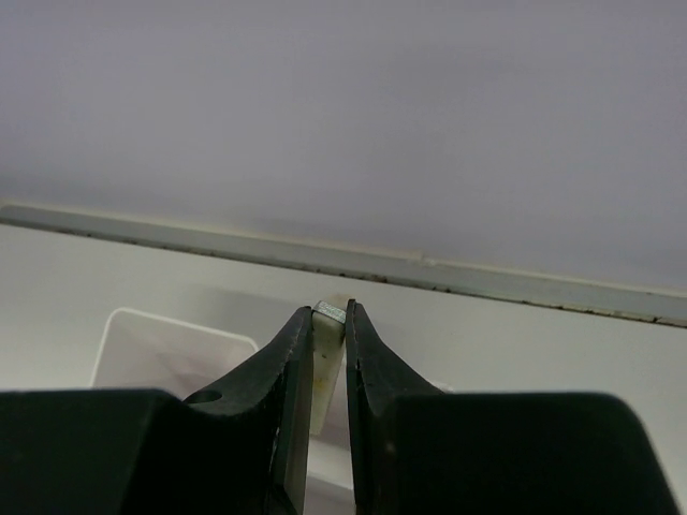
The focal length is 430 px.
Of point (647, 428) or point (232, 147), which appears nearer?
point (647, 428)

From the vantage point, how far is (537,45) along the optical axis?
22.3cm

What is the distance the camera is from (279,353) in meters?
0.099

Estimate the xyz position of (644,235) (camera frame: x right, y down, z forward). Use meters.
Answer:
(0.218, -0.018, 0.306)

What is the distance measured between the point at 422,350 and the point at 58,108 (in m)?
0.379

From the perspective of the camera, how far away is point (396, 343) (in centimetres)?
34.5

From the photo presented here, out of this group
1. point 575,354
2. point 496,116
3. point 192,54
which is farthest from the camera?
point 575,354

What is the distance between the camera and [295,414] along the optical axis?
0.085 metres

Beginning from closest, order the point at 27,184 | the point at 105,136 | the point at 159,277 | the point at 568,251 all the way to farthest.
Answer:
the point at 568,251
the point at 105,136
the point at 159,277
the point at 27,184

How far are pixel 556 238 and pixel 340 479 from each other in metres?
0.242

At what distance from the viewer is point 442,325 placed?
34.7 cm

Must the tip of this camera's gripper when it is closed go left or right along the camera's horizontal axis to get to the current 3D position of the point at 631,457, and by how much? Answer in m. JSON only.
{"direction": "right", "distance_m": 0.026}

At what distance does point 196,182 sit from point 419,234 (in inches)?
8.50

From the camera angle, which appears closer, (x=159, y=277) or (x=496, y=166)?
(x=496, y=166)

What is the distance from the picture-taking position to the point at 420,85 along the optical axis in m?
0.261

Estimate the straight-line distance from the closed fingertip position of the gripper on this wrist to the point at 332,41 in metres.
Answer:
0.184

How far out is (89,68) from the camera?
0.323 meters

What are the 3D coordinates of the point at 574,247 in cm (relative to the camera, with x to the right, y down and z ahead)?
(18.3, -1.1, 33.6)

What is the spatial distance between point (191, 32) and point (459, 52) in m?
0.172

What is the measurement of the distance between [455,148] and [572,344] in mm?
174

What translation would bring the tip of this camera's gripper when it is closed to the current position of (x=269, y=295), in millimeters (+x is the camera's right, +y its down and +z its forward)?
(-64, 13, 238)

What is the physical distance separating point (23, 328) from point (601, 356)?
1.680ft

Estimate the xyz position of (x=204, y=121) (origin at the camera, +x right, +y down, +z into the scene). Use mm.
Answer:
(-113, -111, 338)

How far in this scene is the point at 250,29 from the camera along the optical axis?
10.30 inches

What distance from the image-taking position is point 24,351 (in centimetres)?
39.1

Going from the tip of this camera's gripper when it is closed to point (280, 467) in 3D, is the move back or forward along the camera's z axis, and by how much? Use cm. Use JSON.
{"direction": "back", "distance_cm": 8.0}

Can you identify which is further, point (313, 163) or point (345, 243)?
point (345, 243)
